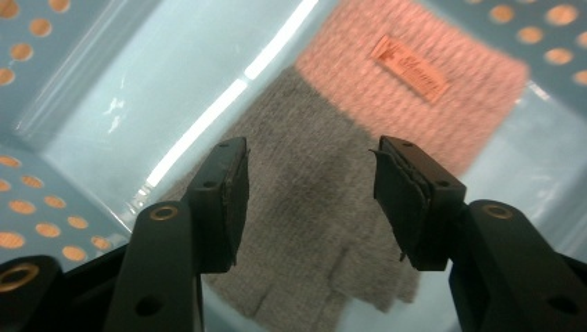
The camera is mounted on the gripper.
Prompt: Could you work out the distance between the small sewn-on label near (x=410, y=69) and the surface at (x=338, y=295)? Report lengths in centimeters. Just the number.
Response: 12.0

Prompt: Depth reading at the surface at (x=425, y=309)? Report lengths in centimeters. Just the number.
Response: 15.2

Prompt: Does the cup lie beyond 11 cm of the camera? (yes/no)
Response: Not in this picture

